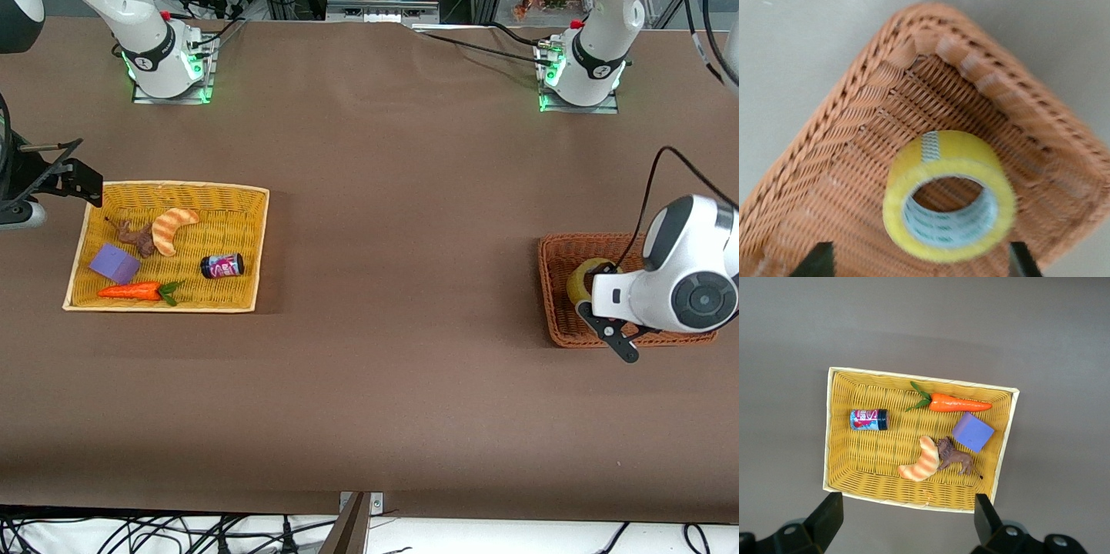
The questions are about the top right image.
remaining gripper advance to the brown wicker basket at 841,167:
0.137 m.
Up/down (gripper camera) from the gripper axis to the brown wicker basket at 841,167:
Up.
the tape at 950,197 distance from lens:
0.328 m.
